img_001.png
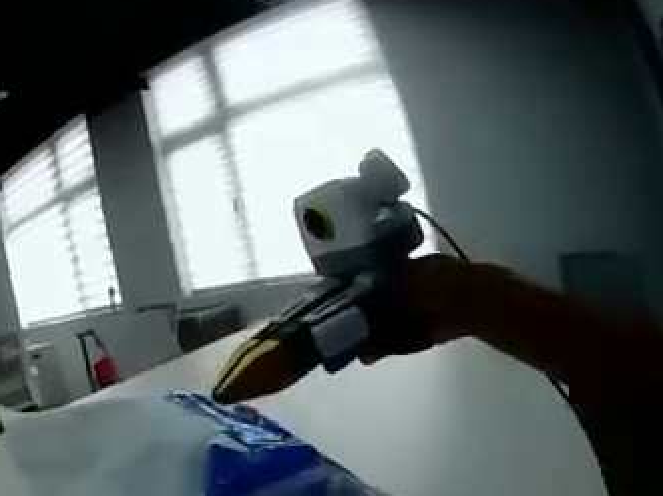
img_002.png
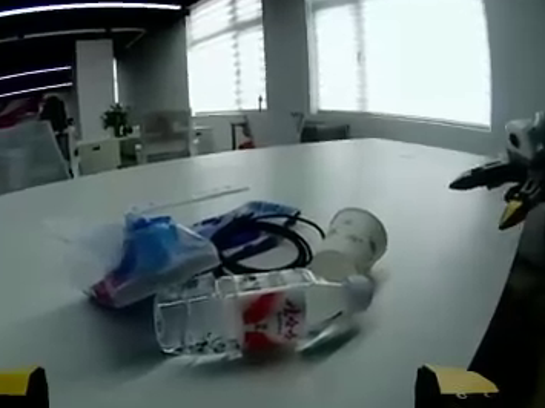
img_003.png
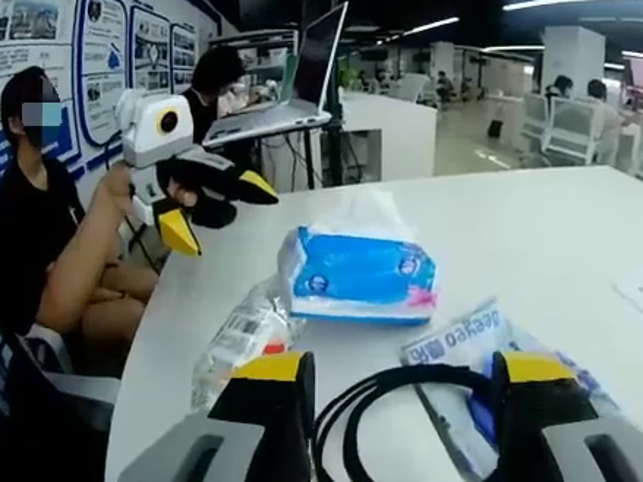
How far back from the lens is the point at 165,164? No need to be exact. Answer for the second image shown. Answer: 4 ft
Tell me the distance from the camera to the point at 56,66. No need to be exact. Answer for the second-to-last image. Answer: 16 ft
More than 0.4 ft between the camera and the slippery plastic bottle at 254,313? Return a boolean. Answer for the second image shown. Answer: true
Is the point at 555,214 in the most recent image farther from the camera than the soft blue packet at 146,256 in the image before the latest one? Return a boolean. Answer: true
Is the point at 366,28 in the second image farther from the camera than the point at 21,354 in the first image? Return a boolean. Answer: true
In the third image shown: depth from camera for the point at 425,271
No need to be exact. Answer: 1 ft
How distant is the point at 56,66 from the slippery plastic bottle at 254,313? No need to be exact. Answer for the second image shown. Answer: 22 ft
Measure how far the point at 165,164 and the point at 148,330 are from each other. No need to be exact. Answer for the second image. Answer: 3 ft
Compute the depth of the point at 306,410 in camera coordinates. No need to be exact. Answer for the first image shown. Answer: 2 ft
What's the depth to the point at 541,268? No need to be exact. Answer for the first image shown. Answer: 7 ft
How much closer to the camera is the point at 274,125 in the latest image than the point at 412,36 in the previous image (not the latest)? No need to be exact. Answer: 5 ft
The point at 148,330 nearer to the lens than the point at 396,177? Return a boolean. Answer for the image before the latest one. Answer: true
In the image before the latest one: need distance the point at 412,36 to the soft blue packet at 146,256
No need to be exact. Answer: 9 ft
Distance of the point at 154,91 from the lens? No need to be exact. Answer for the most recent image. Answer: 8 ft
